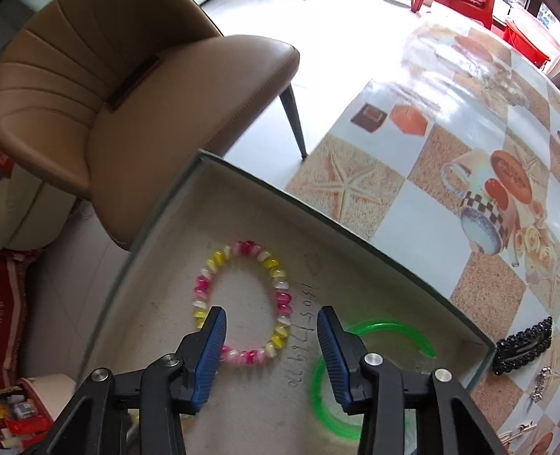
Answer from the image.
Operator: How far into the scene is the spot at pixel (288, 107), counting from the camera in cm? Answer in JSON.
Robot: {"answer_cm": 54.0}
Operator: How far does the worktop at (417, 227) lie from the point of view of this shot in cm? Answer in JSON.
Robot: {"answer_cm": 14.0}
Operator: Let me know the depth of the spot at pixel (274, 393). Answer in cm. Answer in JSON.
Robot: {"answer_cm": 12.5}
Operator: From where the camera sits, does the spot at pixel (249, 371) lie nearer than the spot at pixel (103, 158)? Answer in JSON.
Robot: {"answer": true}
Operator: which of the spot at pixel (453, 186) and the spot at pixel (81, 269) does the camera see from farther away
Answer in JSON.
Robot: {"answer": "spot at pixel (81, 269)"}
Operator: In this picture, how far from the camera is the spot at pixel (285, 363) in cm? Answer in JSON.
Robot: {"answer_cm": 12.9}
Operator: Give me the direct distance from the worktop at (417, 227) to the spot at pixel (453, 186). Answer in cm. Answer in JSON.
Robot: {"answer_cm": 4.5}
